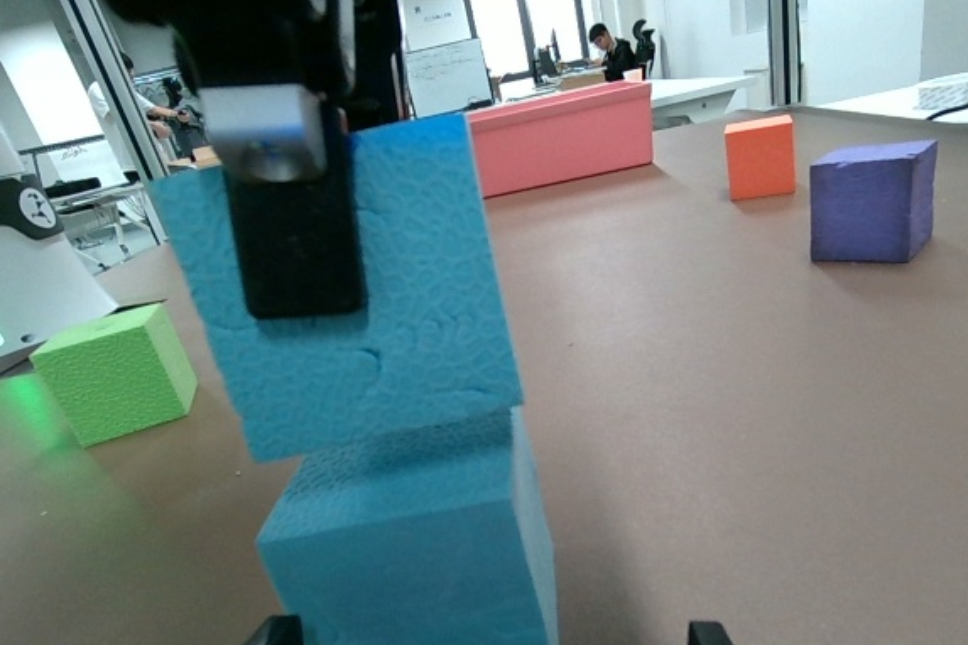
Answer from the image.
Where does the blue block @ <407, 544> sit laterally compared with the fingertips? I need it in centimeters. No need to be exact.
2 centimeters to the left

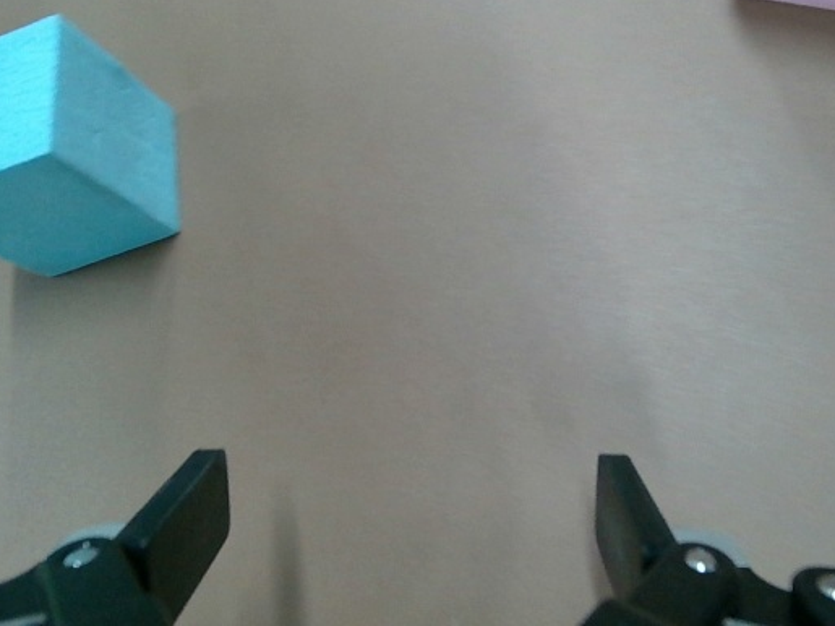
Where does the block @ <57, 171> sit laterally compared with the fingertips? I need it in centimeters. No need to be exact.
12 centimeters to the left

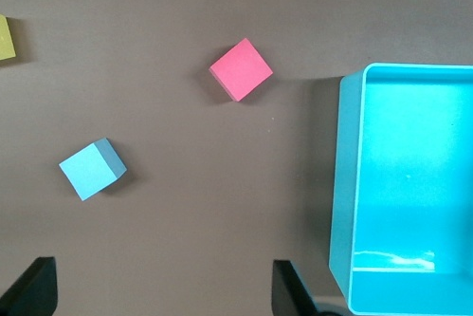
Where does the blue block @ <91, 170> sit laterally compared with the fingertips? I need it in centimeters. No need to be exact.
12 centimeters to the left

